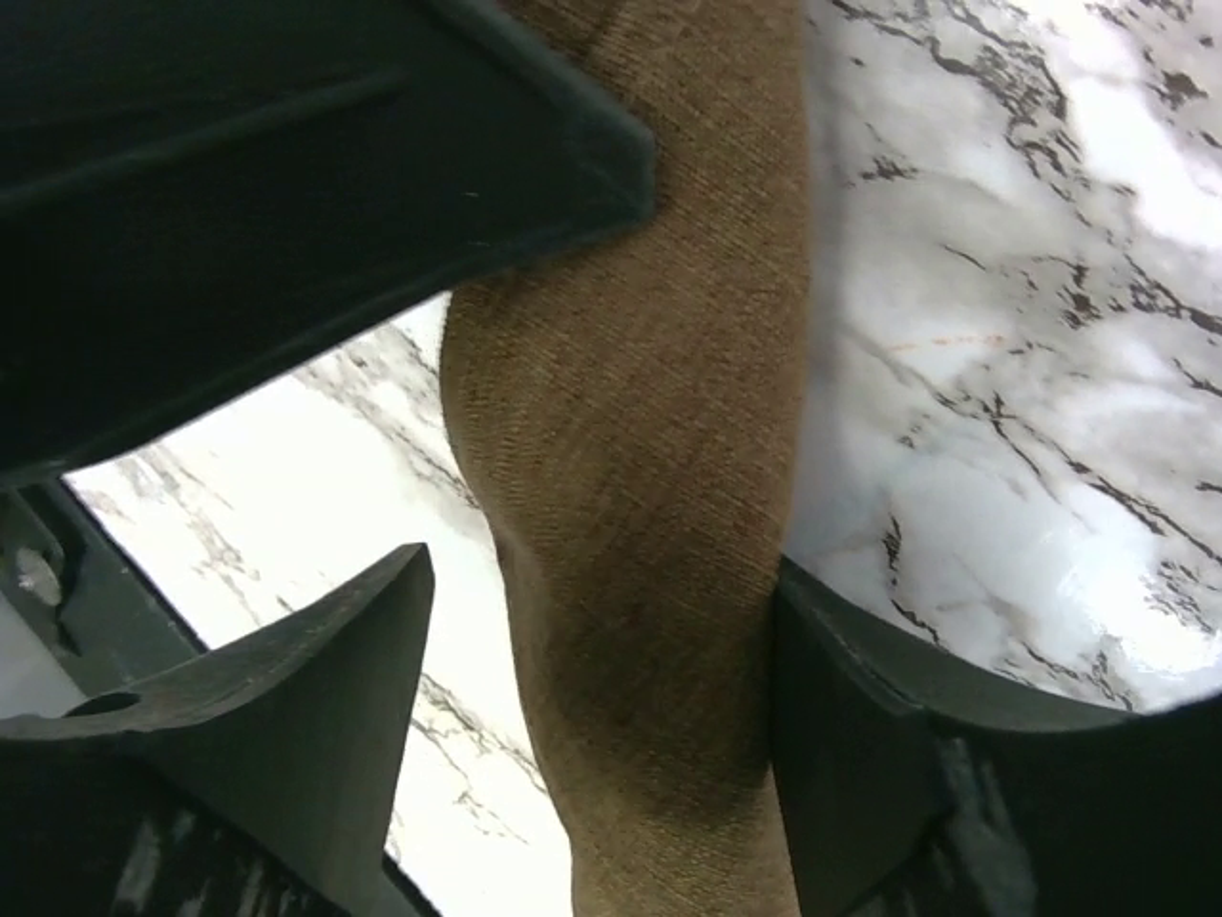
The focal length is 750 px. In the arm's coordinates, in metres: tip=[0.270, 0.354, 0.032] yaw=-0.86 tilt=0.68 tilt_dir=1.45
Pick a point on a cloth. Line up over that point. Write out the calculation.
Cloth: at (621, 377)
Spot straight below the gripper: (585, 561)
Gap right in the picture ≈ 0.019 m
Gap up in the picture ≈ 0.045 m
Picture right, in the arm's axes = (cos(yaw), sin(yaw)) = (cos(-0.86), sin(-0.86)) = (0.652, -0.758)
Picture up, in the arm's axes = (-sin(yaw), cos(yaw)) = (0.758, 0.652)
Move = gap right × picture right + gap up × picture up = 0.019 × (0.652, -0.758) + 0.045 × (0.758, 0.652) = (0.046, 0.015) m
New position = tip + move = (0.270, 0.354) + (0.046, 0.015) = (0.316, 0.369) m
Length of the move = √(0.046² + 0.015²) = 0.048 m
Lined up to begin with (within 0.02 m)? 0.048 ≥ 0.02, so no
